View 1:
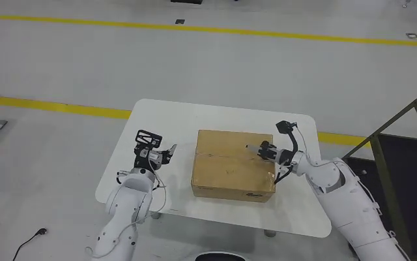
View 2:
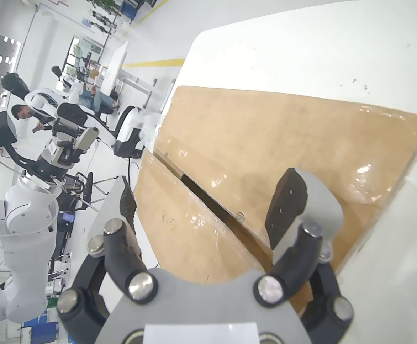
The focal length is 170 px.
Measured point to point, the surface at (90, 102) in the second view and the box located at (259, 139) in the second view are four hundred twenty centimetres apart.
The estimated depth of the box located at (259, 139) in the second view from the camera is fifteen centimetres.
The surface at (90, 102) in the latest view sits three hundred thirty-one centimetres from the camera.
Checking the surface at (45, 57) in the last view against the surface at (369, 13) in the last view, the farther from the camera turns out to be the surface at (45, 57) in the last view.
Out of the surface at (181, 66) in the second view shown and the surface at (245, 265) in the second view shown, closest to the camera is the surface at (245, 265) in the second view shown.
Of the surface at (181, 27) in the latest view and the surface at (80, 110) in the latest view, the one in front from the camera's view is the surface at (80, 110) in the latest view.
